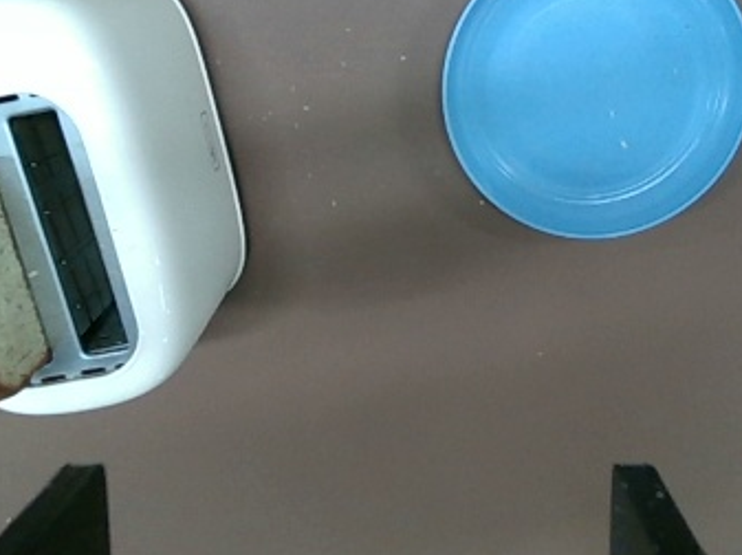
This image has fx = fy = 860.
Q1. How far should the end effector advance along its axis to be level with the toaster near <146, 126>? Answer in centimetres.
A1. ~27.4 centimetres.

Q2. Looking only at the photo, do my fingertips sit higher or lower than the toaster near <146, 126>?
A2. Lower.

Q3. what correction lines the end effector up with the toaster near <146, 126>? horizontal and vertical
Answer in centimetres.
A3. Left 12.7 centimetres, up 5.5 centimetres.

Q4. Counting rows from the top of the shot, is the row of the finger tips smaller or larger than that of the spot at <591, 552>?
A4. Smaller.

